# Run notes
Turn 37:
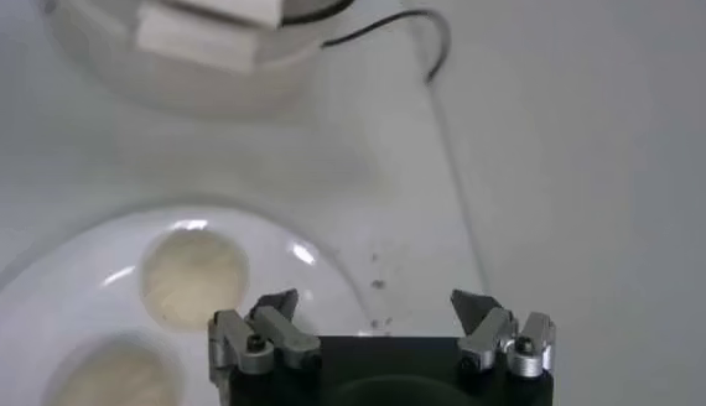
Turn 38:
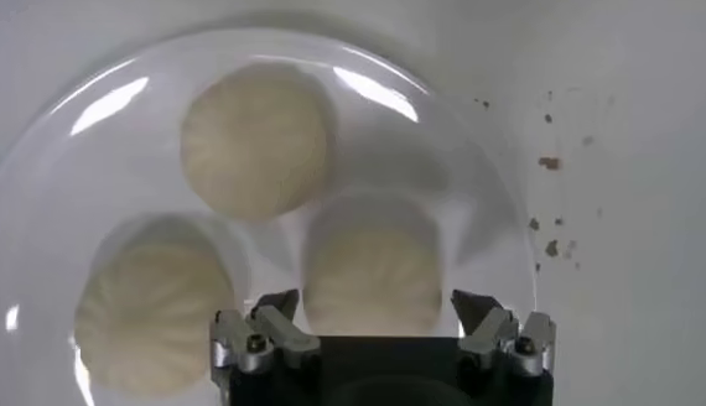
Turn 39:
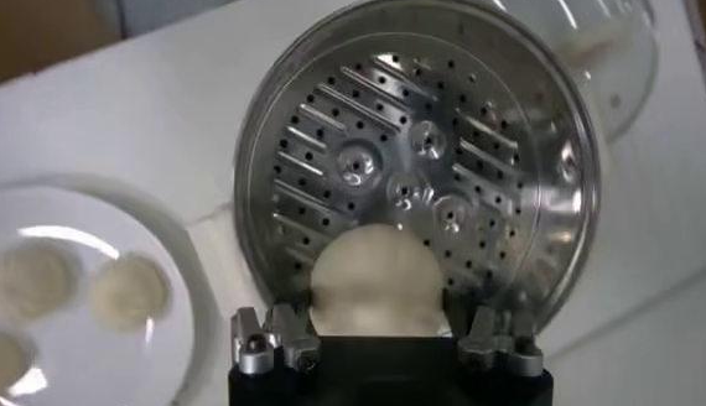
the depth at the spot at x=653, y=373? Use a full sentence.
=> The camera depth at the spot at x=653, y=373 is 58.7 centimetres.
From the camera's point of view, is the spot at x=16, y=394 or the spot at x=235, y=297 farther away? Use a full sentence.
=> Comparing the spot at x=16, y=394 and the spot at x=235, y=297, the more distant object is the spot at x=16, y=394.
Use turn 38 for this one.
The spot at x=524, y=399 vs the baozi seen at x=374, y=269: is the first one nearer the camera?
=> Yes.
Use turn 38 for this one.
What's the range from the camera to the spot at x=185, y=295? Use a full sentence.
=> The z-distance from the camera to the spot at x=185, y=295 is 22.8 centimetres.
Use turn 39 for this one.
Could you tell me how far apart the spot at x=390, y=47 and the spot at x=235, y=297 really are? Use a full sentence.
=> The spot at x=235, y=297 lies at a distance from the spot at x=390, y=47 of about 25.2 centimetres.
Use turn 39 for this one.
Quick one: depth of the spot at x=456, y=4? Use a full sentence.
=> The picture puts the spot at x=456, y=4 at a depth of 31.0 centimetres.
